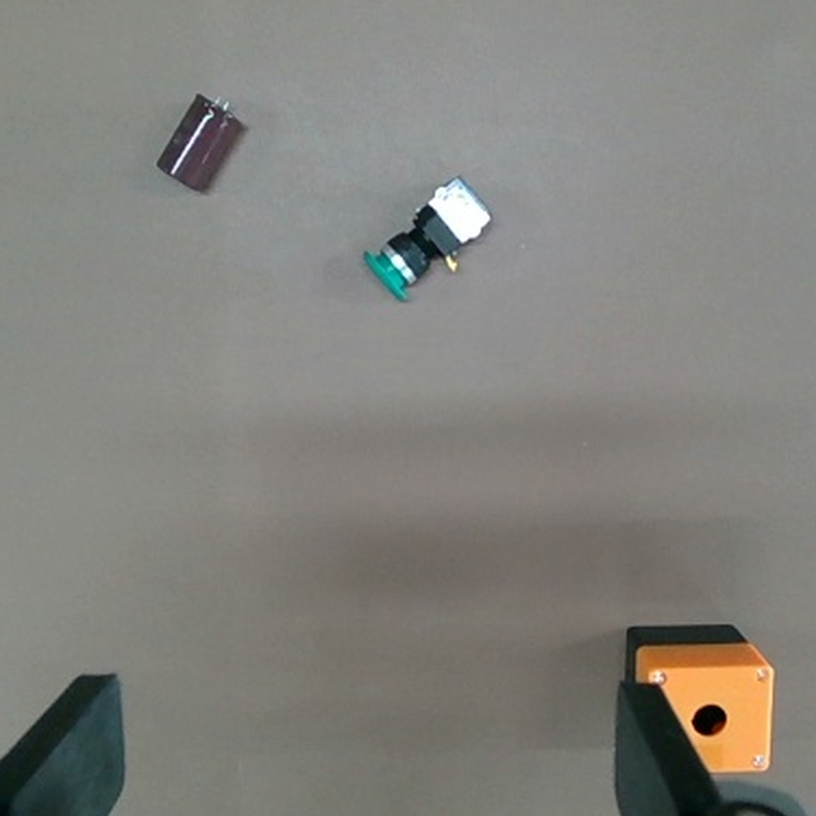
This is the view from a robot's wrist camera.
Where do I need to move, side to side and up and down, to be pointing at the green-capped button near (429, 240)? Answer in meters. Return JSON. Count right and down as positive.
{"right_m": 0.013, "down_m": -0.111}
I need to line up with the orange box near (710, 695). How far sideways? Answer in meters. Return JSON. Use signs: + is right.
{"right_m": 0.187}
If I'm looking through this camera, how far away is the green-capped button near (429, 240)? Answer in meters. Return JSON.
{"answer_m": 0.514}
